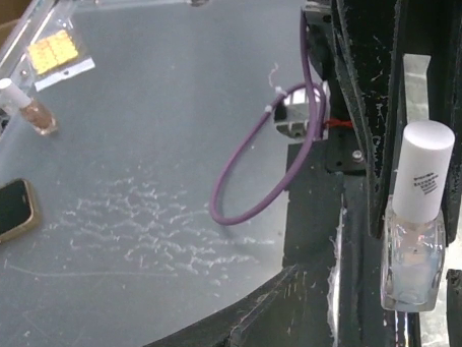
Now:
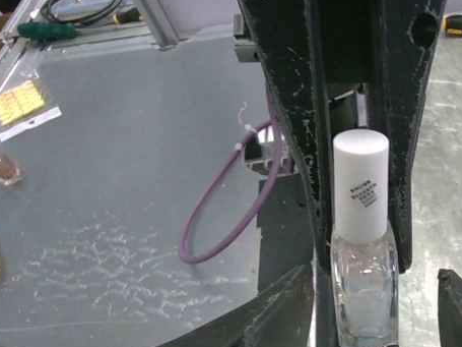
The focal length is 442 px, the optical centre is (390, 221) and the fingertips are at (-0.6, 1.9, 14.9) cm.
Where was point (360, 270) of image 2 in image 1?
[409, 246]
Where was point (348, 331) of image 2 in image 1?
[391, 293]
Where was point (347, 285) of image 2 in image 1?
[395, 256]
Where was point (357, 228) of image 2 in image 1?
[414, 210]
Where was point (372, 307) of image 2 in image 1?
[414, 277]
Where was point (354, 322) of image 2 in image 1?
[397, 286]
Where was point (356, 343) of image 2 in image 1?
[393, 306]
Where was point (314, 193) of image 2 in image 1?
[376, 170]
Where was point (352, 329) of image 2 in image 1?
[394, 292]
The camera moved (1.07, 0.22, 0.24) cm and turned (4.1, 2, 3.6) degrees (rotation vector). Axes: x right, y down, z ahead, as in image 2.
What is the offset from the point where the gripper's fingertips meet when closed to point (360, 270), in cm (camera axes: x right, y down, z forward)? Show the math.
Same point in image 1: (409, 246)
Lens distortion: small
Without the rotation = (409, 246) rotated by (-4.1, -2, -3.6) degrees = (396, 277)
Shift in x = 396 - 360 = 36 px
Pixels from centre = 396 - 390 = 6 px
Depth = (focal length × move right - pixels from centre × move ahead) / shift = (442 × 1.07 - 6 × 0.24) / 36 = (472.94 - 1.44) / 36 = 471.5 / 36 = 13.1 cm
Right of the camera = (x - centre x) × depth / focal length = (360 - 390) × 13.1 / 442 = -0.9 cm
Down from the camera = (y - centre y) × depth / focal length = (270 - 221) × 13.1 / 442 = 1.5 cm
Offset = (right, down, depth) - fingertips = (-0.9, 1.5, 13.1) - (-0.6, 1.9, 14.9) = (-0.3, -0.4, -1.8) cm
Between the fingers? maybe
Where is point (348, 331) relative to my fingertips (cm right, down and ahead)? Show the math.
Same point in image 1: (391, 293)
Lens distortion: small
Without the rotation = (391, 293) rotated by (-4.1, -2, -3.6) degrees = (381, 326)
Shift in x = 381 - 348 = 33 px
Pixels from centre = 381 - 390 = -9 px
Depth = (focal length × move right - pixels from centre × move ahead) / shift = (442 × 1.07 - (-9) × 0.24) / 33 = (472.94 - (-2.16)) / 33 = 475.1 / 33 = 14.4 cm
Right of the camera = (x - centre x) × depth / focal length = (348 - 390) × 14.4 / 442 = -1.4 cm
Down from the camera = (y - centre y) × depth / focal length = (331 - 221) × 14.4 / 442 = 3.6 cm
Offset = (right, down, depth) - fingertips = (-1.4, 3.6, 14.4) - (-0.6, 1.9, 14.9) = (-0.8, 1.7, -0.5) cm
Between the fingers? yes
